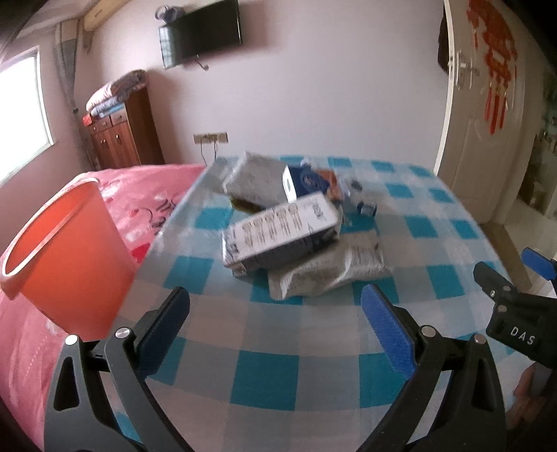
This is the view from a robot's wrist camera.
The camera is separated from the point at (x=125, y=208) by 58 centimeters.
The distance separating the point at (x=443, y=319) and the point at (x=234, y=64) is roughly 169 centimeters.
Checking the point at (x=436, y=119) against the point at (x=183, y=156), the one with less depth is the point at (x=436, y=119).
The vector from the point at (x=436, y=119) to the point at (x=183, y=156) has a length of 213 centimeters.
In the real scene, the point at (x=125, y=208) and the point at (x=281, y=376) are separated by 69 centimeters, point to point.
